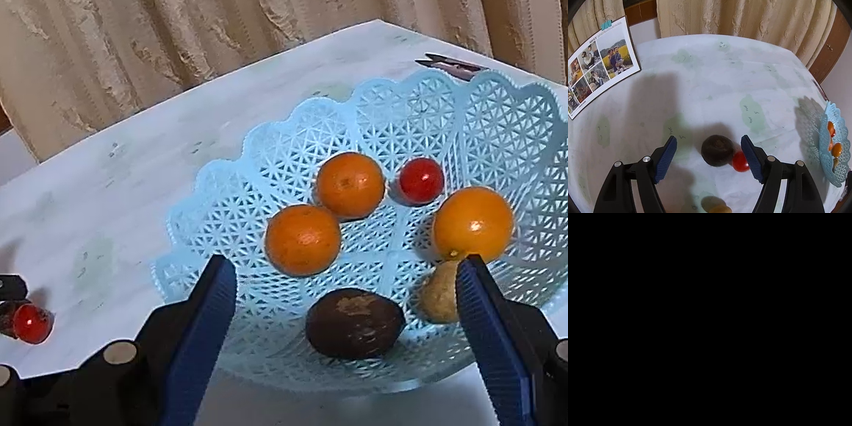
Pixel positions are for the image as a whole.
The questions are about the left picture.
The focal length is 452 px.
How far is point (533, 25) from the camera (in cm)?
87.8
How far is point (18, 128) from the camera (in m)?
0.62
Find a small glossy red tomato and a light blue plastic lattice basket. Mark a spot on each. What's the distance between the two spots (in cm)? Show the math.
Small glossy red tomato: pixel (419, 180), depth ≈ 24.8 cm
Light blue plastic lattice basket: pixel (531, 125), depth ≈ 22.6 cm
Gap in the image plane ≈ 6.6 cm
Depth gap = 24.8 - 22.6 = 2.2 cm
Total distance = √(gap in the image plane² + depth gap²) = √(6.6² + 2.2²) = 7.0 cm
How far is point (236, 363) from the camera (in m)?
0.15
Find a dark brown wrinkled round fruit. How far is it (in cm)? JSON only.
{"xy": [355, 323], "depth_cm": 16.9}
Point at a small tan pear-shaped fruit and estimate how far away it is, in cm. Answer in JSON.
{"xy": [439, 294], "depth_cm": 17.4}
